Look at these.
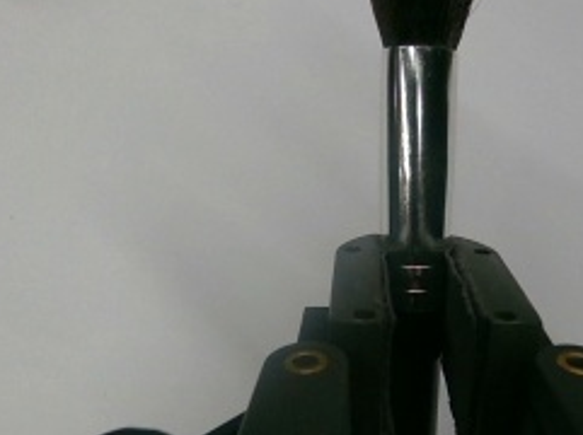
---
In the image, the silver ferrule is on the right.
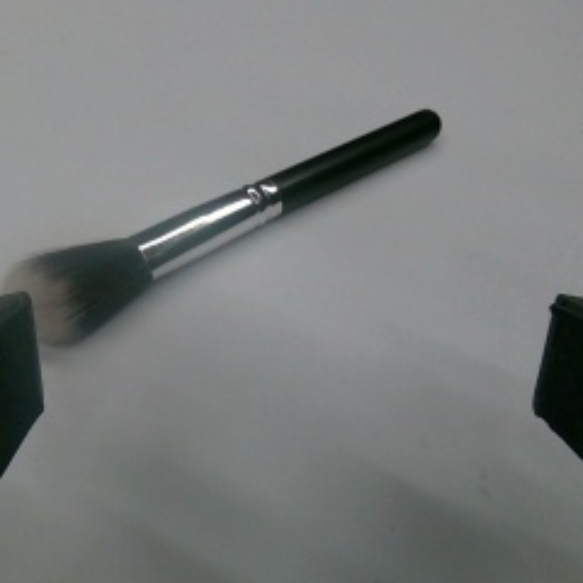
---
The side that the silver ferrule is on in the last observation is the left.
